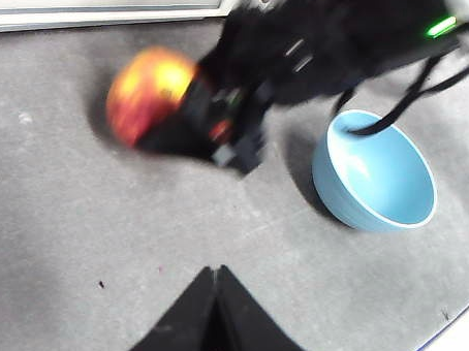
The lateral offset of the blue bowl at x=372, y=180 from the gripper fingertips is 16.0 centimetres to the right.
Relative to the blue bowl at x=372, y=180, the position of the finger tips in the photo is lower.
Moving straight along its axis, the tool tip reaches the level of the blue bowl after 34.5 centimetres.
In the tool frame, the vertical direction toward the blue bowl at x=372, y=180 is down.
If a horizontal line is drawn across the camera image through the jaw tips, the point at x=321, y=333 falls below it.
